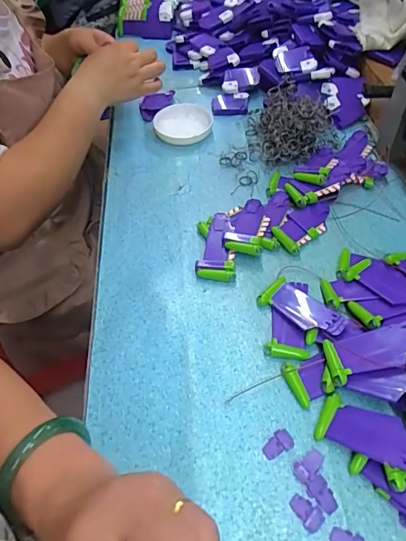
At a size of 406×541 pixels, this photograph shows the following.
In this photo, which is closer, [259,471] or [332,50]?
[259,471]

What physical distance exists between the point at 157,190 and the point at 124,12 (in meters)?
0.559

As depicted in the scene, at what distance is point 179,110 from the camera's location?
0.674m

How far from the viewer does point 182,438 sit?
15.23 inches

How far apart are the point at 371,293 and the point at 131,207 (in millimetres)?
317

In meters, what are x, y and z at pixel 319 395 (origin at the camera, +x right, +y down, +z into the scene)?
(0.108, 0.113, 0.395)

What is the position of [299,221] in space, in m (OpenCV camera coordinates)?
(0.118, -0.060, 0.506)

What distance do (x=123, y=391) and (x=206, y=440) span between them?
91 millimetres

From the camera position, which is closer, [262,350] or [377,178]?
[262,350]

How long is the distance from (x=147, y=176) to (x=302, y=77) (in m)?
0.293

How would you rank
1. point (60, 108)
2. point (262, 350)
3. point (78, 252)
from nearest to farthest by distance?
point (262, 350), point (60, 108), point (78, 252)

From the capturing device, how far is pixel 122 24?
87.5 cm

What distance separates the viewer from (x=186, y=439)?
1.266 feet

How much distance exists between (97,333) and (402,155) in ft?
1.479

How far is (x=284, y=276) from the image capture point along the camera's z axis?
18.52 inches

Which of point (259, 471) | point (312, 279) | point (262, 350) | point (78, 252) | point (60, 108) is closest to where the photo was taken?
point (259, 471)

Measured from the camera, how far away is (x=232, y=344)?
43.5 cm

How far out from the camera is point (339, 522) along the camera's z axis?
1.121 feet

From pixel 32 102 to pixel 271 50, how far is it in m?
0.400

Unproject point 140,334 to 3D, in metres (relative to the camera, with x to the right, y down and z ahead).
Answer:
(-0.065, 0.065, 0.447)

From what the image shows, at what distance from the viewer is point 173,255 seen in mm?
506

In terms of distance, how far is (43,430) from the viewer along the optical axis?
319 millimetres

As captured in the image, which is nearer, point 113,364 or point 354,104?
point 113,364
